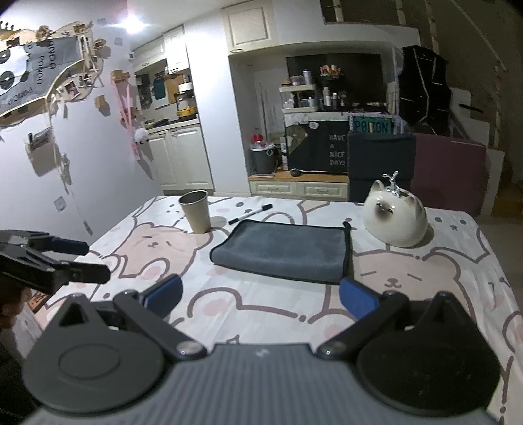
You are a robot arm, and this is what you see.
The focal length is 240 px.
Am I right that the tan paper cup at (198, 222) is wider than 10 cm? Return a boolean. false
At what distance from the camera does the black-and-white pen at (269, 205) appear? 0.751 m
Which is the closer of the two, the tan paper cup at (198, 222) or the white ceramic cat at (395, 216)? the white ceramic cat
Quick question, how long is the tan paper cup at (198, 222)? 0.122 m
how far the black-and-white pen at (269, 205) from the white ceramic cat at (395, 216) 0.385 m
